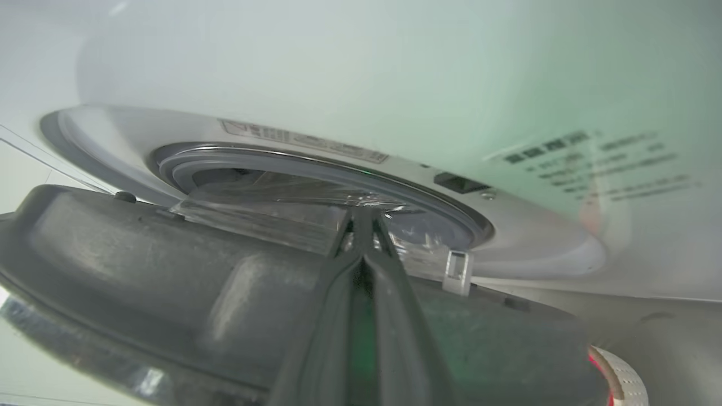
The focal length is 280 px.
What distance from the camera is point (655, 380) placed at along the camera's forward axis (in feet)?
1.202

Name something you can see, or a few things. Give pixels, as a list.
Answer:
- washing machine door (141, 270)

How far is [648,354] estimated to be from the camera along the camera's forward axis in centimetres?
38.2
